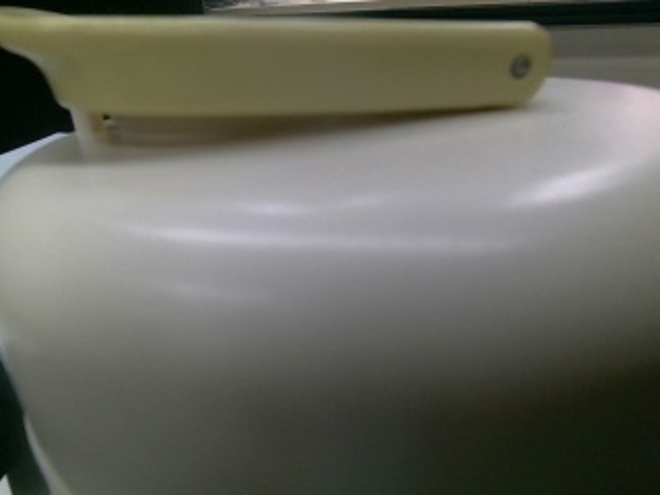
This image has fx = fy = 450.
Find the distance between point (x=122, y=229) and the camera. Give it in centimetres.
4.8
What depth does the camera see point (x=553, y=471) at? Give it in centimetres.
4.7
Work out how far point (x=613, y=438) is from the camera's viewpoint. Give it in centimetres.
4.8
What's the range from the camera to point (x=650, y=21)? Give it in centimetres.
114.1
Estimate depth: point (x=58, y=351). Give it in centimetres.
4.5
